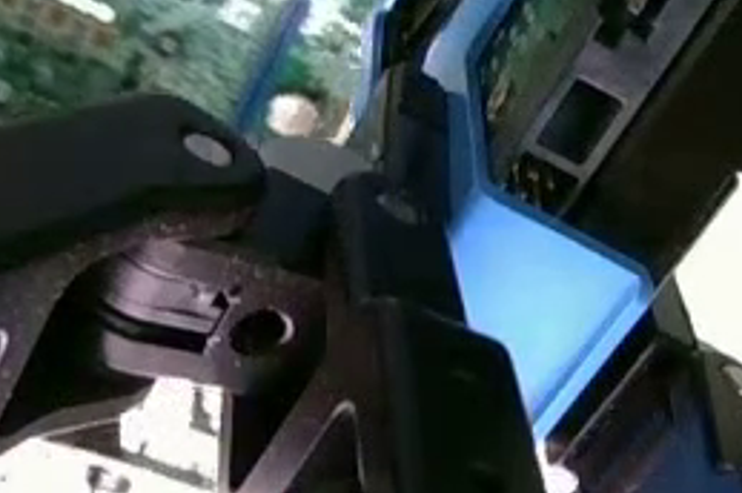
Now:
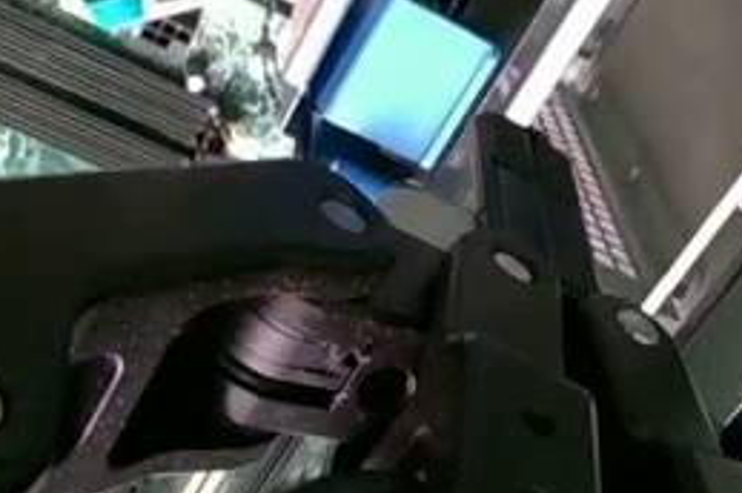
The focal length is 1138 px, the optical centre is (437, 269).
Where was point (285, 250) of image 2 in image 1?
on the gripper
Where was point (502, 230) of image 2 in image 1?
moved
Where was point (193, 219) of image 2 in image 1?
on the gripper
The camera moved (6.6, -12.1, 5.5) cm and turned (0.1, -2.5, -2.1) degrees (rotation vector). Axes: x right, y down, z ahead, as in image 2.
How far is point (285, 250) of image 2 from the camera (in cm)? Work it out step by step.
In image 1: it moves with the camera, so can't triangulate
Depth by eye: about 10.5 cm
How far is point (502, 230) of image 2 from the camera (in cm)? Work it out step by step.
In image 1: it moved, so can't triangulate
Depth by eye: about 13.1 cm
